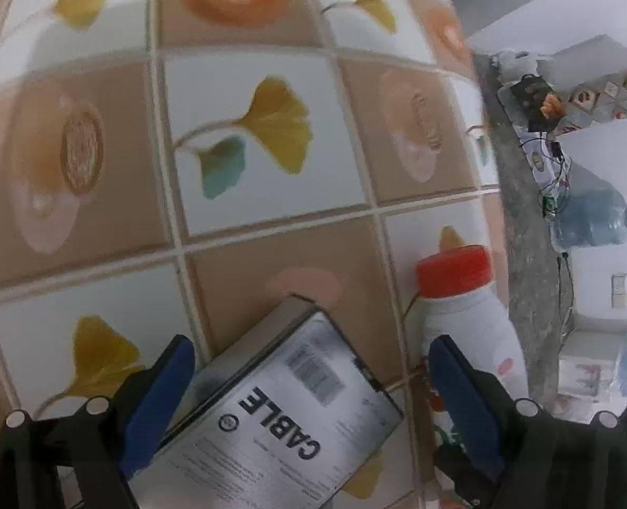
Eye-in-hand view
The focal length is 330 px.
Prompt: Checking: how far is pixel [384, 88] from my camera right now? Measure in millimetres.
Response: 182 millimetres.

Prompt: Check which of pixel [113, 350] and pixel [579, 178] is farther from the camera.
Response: Pixel [579, 178].

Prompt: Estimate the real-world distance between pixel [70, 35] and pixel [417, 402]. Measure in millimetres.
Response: 287 millimetres.

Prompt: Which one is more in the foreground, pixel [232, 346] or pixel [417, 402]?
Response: Pixel [232, 346].

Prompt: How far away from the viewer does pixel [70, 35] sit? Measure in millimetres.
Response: 102 millimetres.

